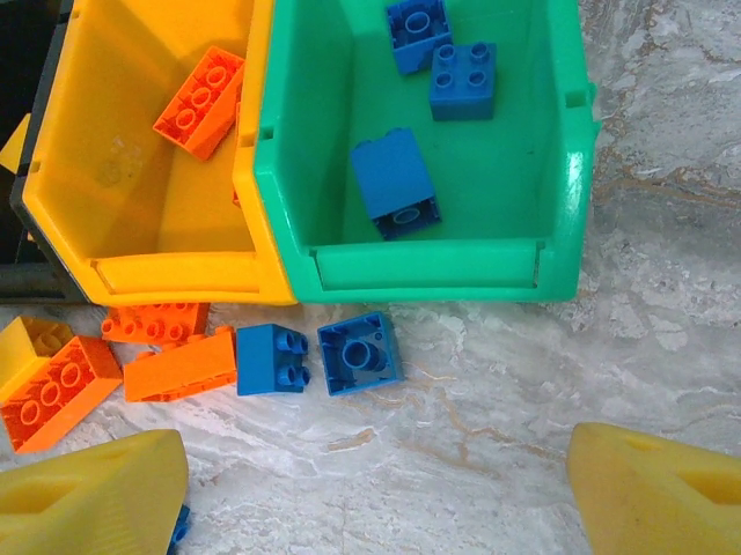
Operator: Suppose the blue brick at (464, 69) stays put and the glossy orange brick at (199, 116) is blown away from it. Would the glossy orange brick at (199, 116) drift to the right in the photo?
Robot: No.
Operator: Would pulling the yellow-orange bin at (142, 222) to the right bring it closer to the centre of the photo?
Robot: Yes.
